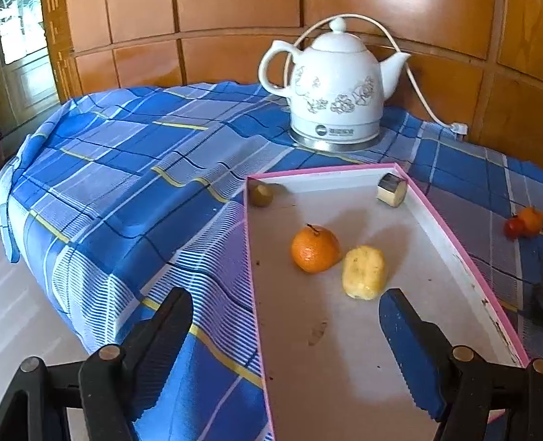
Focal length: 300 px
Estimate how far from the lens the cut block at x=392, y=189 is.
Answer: ~307 mm
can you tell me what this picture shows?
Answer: it shows a table with a blue striped cloth, where a pink-rimmed tray holding a few fruit-like items sits in front of a white floral kettle, with black gripper parts at the bottom.
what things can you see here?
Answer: there's a white floral kettle with a white cord, a pink-rimmed tray with an orange fruit, a yellowish lump and a few smaller pieces in it, a blue striped cloth, some small red, orange and dark items on the right, and black gripper parts.
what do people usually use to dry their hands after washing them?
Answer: a towel
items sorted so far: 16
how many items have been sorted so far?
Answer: 16 items
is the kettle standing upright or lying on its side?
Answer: the kettle is standing upright.
